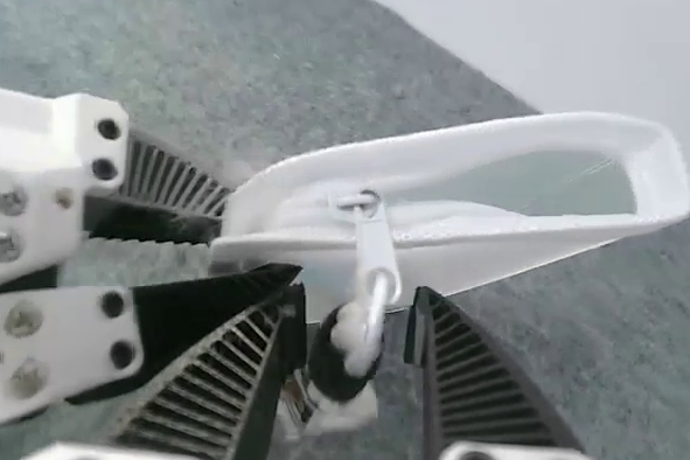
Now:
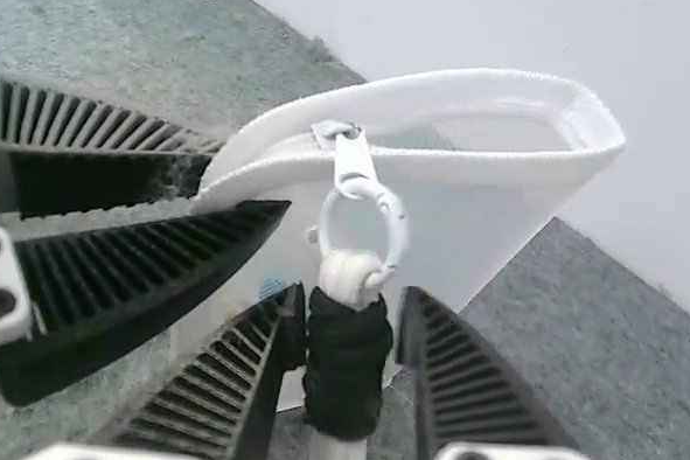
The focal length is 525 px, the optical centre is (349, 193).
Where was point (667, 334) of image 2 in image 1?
[666, 233]
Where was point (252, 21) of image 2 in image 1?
out of view
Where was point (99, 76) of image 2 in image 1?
[98, 12]
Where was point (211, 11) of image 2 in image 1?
out of view
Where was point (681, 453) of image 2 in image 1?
[673, 342]
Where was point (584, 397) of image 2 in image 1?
[580, 295]
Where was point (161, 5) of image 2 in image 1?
out of view
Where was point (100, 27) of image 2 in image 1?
out of view
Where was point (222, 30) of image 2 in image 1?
out of view
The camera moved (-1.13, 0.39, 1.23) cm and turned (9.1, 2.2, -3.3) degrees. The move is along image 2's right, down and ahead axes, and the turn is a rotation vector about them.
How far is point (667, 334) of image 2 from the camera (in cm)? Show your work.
Same point in image 1: (666, 233)
Lens distortion: small
Without the rotation = (666, 233) rotated by (-9.1, -2.2, 3.3) degrees = (642, 335)
Shift in x = 642 − 667 = -25 px
Pixels from centre = 642 − 349 = 293 px
Depth = (focal length × move right − pixels from centre × move ahead) ÷ shift = (525 × (-1.13) − 293 × 1.23) ÷ (-25) = (-593.25 − 360.39) ÷ (-25) = -953.64 ÷ (-25) = 38.1 cm
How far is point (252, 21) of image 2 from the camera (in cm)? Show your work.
Same point in image 1: out of view, so can't triangulate
Estimated depth ≈ 52.6 cm
